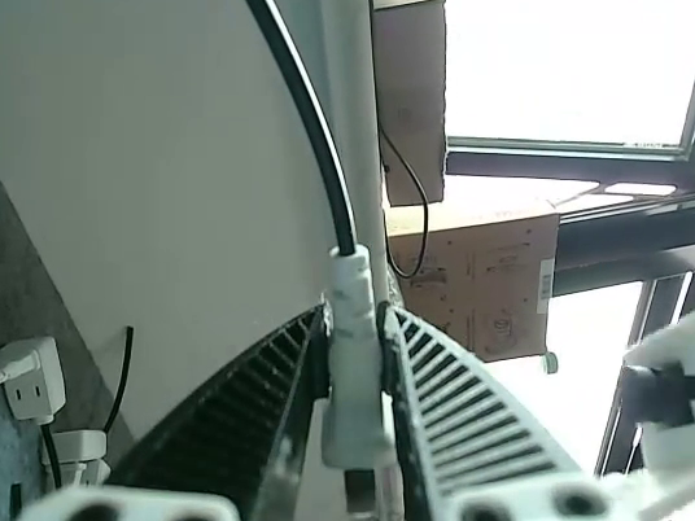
Checking: how far is the spot at pixel column 25, row 134 from my camera right now? Reply in plain English. 39.8 cm.
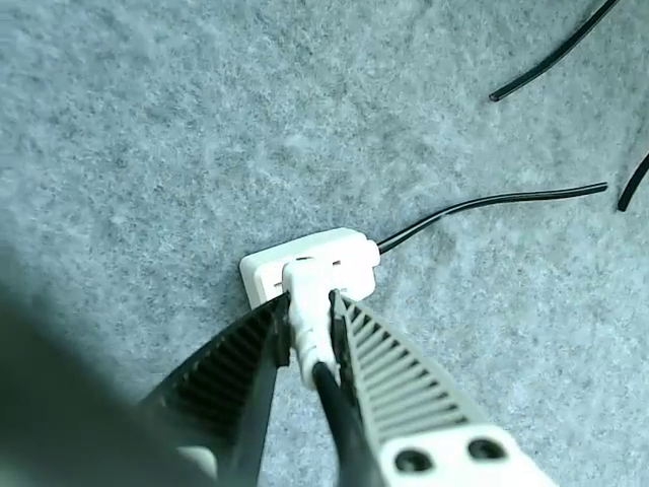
Checking: how far is the white two-prong plug located at column 306, row 329 from my camera right now? Reply in plain English. 11.5 cm.
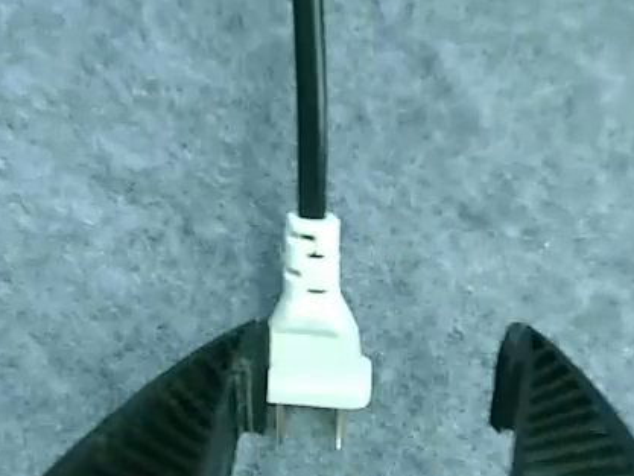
Checking: how far is the plug located at column 318, row 364 from my camera right now? Reply in plain English. 13.0 cm.
